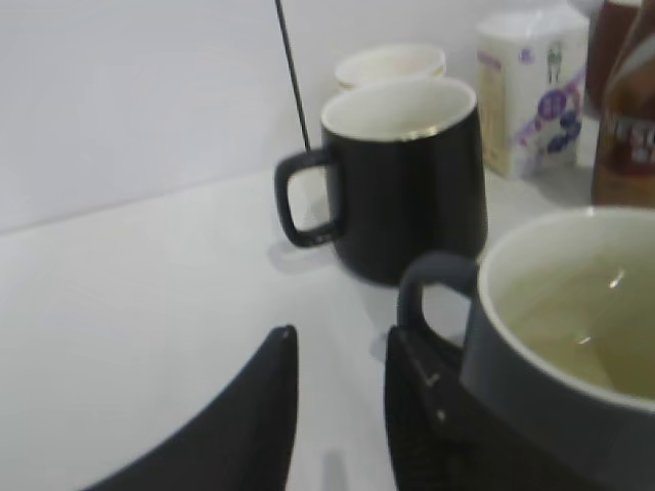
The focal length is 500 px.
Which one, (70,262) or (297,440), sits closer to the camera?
(297,440)

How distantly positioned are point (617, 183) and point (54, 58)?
0.354 m

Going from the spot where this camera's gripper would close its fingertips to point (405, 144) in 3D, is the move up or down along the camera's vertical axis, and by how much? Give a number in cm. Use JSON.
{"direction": "up", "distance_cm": 7.3}

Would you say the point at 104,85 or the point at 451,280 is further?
the point at 104,85

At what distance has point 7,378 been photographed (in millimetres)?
258

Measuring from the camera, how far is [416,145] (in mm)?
228

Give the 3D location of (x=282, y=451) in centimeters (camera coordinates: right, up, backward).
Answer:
(-0.9, -4.3, -9.7)

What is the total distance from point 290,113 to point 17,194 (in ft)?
0.696

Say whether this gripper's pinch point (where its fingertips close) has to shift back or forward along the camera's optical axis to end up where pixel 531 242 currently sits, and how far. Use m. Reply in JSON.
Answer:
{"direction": "forward", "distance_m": 0.045}

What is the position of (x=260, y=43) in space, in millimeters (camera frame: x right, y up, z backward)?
(-49, 135, -367)

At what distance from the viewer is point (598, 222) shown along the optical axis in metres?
0.164

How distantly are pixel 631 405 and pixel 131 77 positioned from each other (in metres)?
0.352

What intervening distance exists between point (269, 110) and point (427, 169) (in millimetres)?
195

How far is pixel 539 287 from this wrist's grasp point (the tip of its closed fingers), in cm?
8.9

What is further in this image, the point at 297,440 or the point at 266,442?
the point at 297,440

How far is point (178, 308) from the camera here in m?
0.284

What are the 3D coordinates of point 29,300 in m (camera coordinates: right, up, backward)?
(-0.183, -0.044, -0.312)

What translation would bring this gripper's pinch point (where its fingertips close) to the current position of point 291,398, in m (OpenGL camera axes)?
(-0.010, 0.000, 0.015)

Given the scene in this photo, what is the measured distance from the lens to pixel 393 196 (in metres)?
0.240

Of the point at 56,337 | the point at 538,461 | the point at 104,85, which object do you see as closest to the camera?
the point at 538,461

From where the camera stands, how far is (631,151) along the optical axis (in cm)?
25.6

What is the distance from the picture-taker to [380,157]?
0.762 feet

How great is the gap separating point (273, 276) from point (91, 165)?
18.5 centimetres

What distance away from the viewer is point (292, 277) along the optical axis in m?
0.290

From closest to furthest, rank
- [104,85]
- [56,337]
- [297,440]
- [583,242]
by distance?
[583,242] < [297,440] < [56,337] < [104,85]

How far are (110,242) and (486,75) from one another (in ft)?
0.917

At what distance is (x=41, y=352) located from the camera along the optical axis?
27.1 centimetres
